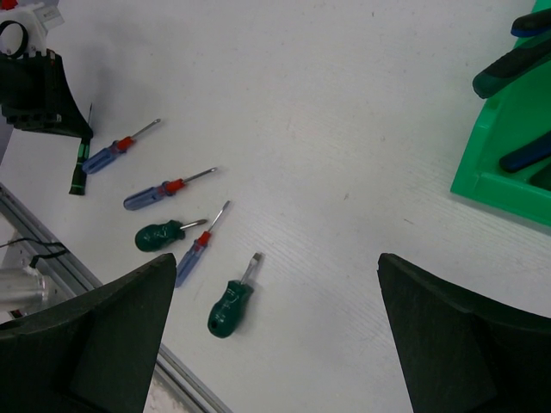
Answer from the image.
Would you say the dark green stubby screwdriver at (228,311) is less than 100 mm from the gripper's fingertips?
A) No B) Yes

A

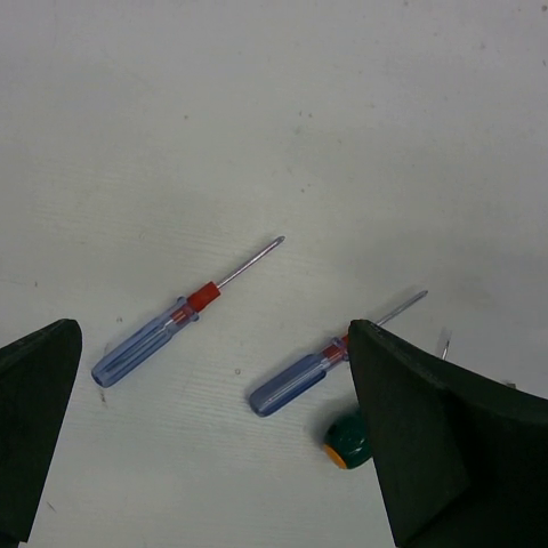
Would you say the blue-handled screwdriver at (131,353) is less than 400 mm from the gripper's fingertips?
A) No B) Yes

B

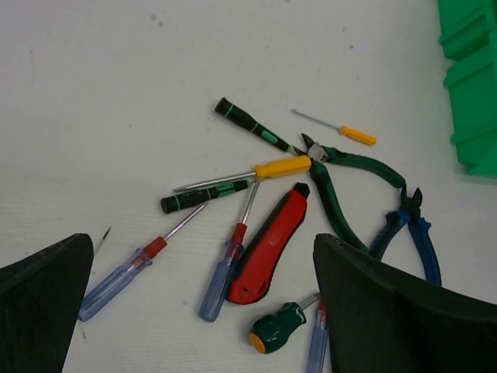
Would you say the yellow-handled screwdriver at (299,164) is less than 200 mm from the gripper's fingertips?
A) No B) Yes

A

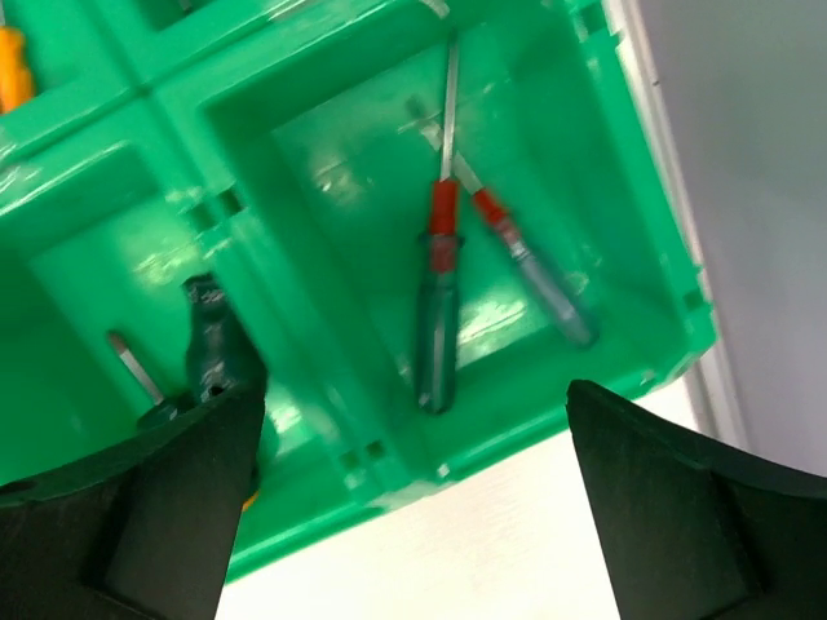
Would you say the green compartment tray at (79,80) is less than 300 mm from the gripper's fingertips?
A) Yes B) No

A

